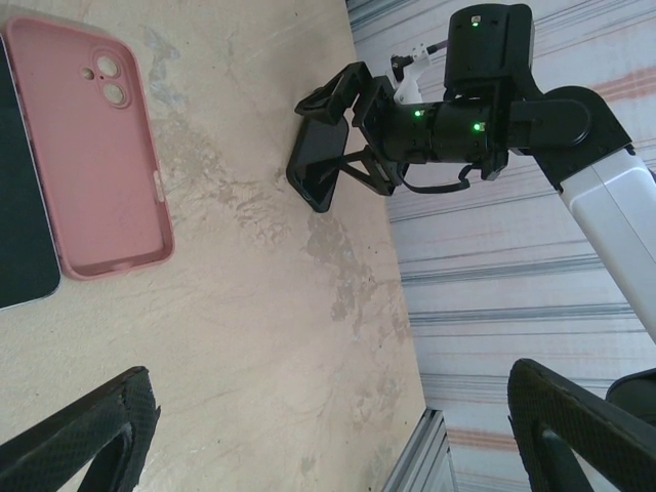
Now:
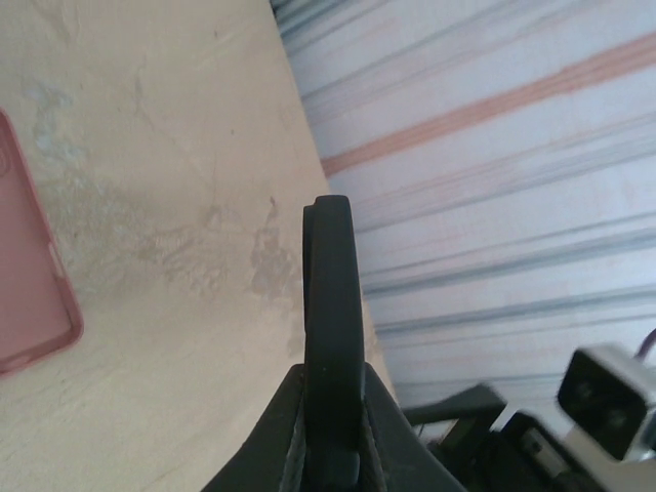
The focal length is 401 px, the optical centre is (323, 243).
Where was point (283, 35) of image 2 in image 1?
[352, 23]
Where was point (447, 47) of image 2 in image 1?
hidden
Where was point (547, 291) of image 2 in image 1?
[587, 295]
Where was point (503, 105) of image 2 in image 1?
hidden
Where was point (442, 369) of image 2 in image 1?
[470, 362]
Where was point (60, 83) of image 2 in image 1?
[172, 38]
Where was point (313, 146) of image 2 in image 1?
hidden
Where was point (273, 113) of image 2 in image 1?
hidden
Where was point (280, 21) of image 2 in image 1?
[351, 10]
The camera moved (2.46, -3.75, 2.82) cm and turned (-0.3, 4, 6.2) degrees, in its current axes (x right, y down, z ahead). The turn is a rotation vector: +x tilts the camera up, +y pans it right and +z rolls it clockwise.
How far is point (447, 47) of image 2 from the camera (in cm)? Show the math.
Match in image 1: hidden, so can't triangulate
Estimated depth: about 55.0 cm
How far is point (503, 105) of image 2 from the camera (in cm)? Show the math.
Match in image 1: hidden, so can't triangulate
Estimated depth: about 54.0 cm
